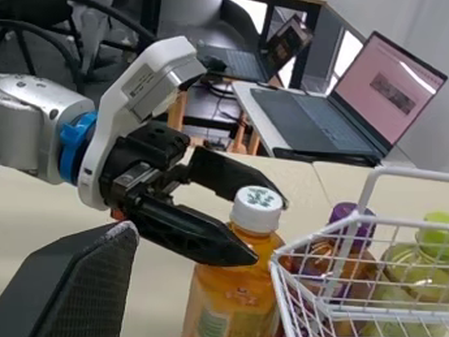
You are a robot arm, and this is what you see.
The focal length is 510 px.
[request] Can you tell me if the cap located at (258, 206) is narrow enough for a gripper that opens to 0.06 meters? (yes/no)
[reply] yes
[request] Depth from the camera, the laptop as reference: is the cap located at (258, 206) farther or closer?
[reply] closer
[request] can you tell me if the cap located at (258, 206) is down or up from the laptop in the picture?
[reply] down
